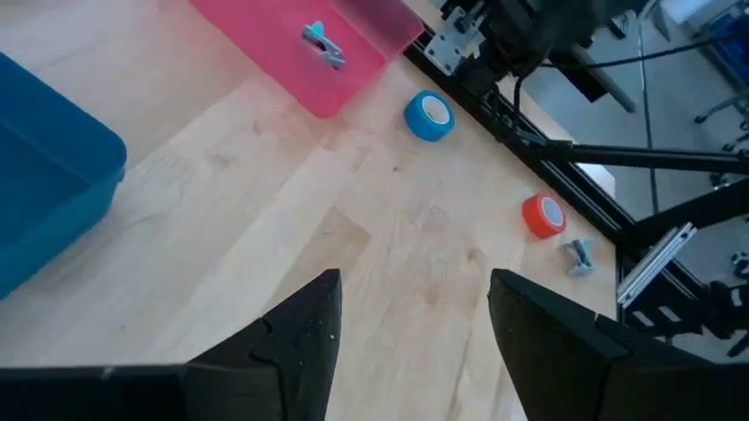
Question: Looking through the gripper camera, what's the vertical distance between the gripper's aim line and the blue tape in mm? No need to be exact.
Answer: Moving 15 mm up aligns it.

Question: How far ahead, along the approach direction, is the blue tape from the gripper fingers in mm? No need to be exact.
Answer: Approx. 376 mm.

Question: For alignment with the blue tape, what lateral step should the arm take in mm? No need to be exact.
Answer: My estimate is 49 mm to the right.

